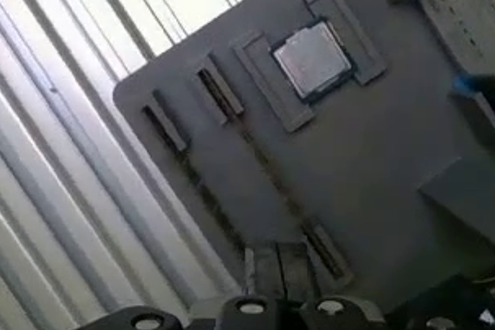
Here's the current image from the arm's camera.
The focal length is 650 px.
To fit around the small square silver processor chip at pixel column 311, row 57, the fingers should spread 3.3 centimeters.
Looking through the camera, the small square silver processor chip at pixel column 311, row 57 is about 34.8 centimeters away.
